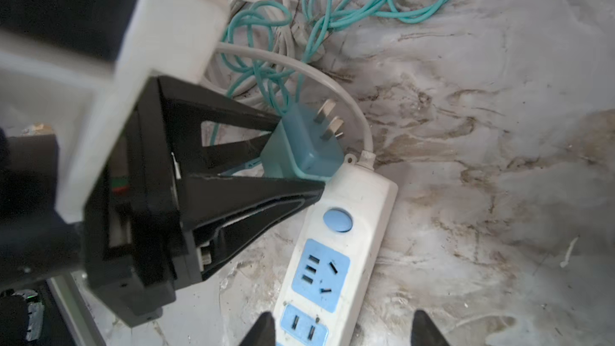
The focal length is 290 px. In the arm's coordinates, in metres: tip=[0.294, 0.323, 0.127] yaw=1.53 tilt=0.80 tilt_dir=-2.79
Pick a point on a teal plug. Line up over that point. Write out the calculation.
Teal plug: at (302, 152)
Going straight down, the gripper lands at: (403, 287)
Offset right in the picture ≈ -0.038 m
Offset up in the picture ≈ 0.071 m
Picture right, in the arm's axes = (cos(yaw), sin(yaw)) = (cos(1.53), sin(1.53)) = (0.041, 0.999)
Picture up, in the arm's axes = (-sin(yaw), cos(yaw)) = (-0.999, 0.041)
Move = offset right × picture right + offset up × picture up = -0.038 × (0.041, 0.999) + 0.071 × (-0.999, 0.041) = (-0.072, -0.035) m
Target = tip + move = (0.294, 0.323) + (-0.072, -0.035) = (0.222, 0.288) m
Length of the move = √((-0.072)² + (-0.035)²) = 0.080 m
Lined up already (within 0.02 m)? 0.080 ≥ 0.02, so no
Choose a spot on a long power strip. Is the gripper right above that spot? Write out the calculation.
Long power strip: at (336, 249)
Going straight down, the gripper lands at: (403, 287)
Offset right in the picture ≈ -0.036 m
Offset up in the picture ≈ 0.023 m
Picture right, in the arm's axes = (cos(yaw), sin(yaw)) = (cos(1.53), sin(1.53)) = (0.041, 0.999)
Picture up, in the arm's axes = (-sin(yaw), cos(yaw)) = (-0.999, 0.041)
Move = offset right × picture right + offset up × picture up = -0.036 × (0.041, 0.999) + 0.023 × (-0.999, 0.041) = (-0.024, -0.035) m
Target = tip + move = (0.294, 0.323) + (-0.024, -0.035) = (0.270, 0.288) m
Length of the move = √((-0.024)² + (-0.035)²) = 0.042 m
Lined up (within 0.02 m)? 0.042 ≥ 0.02, so no
